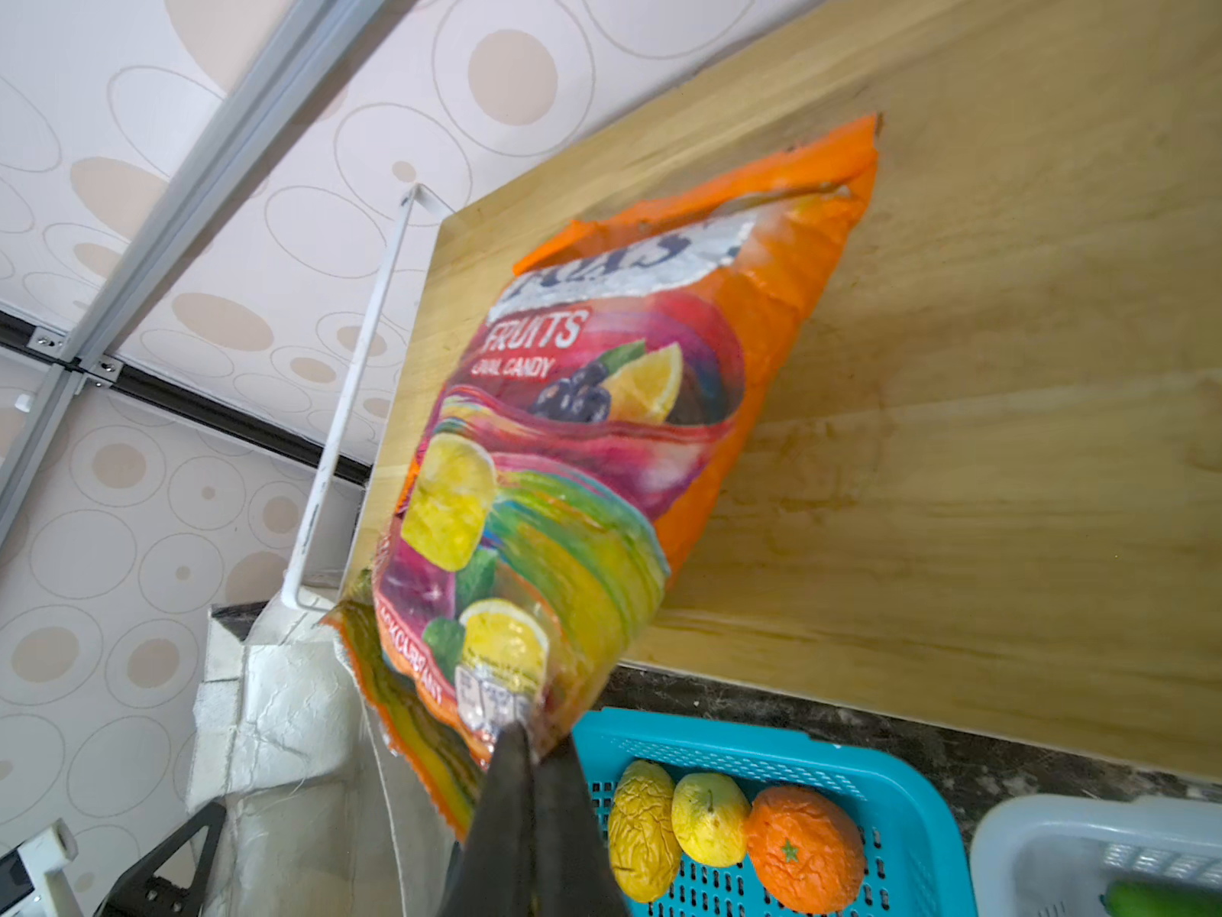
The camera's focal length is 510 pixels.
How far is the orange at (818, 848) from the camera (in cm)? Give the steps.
Physical size ≈ 6.7 cm
Edges: (749, 855), (862, 844)
Size in pixels = sqrt((862 - 749)^2 + (855 - 844)^2) = 114 px
Distance = focal length * physical size / size in pixels = 510 * 6.7 / 114 = 30.0 cm
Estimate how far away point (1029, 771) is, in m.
0.305
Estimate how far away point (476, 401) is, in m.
0.115
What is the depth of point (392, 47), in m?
0.318
